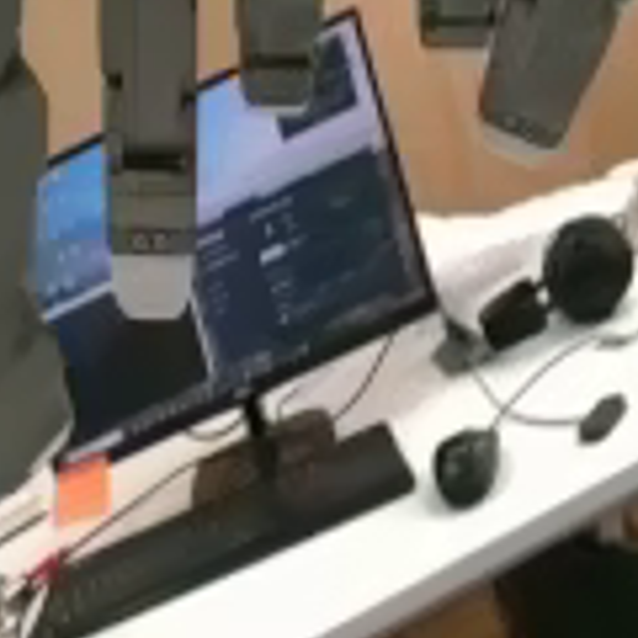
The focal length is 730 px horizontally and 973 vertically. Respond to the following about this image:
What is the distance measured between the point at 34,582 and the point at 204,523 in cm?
26.9

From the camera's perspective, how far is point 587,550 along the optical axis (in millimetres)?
1107

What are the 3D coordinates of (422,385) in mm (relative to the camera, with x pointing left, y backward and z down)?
(-143, -1046, 70)

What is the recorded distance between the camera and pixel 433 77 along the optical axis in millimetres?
2646

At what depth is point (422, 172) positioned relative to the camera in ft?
8.689

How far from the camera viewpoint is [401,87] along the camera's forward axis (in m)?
2.617

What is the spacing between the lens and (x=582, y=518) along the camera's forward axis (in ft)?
2.184

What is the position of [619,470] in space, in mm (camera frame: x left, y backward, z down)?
(-263, -675, 101)

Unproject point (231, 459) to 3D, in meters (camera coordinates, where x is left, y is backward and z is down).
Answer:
(0.125, -1.024, 0.150)

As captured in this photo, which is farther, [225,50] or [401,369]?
[225,50]

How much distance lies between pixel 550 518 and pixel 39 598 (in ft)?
2.029

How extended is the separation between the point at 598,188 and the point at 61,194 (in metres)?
0.822

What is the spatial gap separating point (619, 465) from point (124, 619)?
0.501 meters

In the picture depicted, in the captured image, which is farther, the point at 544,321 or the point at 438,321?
the point at 438,321

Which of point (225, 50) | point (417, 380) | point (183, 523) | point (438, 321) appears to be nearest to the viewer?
point (183, 523)

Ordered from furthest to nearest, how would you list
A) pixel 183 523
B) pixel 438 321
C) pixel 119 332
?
pixel 438 321 > pixel 119 332 > pixel 183 523

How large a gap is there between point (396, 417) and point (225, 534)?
0.278 m

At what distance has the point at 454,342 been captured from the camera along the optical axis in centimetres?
109.5

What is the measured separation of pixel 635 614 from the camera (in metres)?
0.958

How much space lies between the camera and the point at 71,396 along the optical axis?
37.90 inches

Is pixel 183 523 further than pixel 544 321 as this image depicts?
No

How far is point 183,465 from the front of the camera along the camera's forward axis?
3.696ft

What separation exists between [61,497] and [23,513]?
0.301 metres
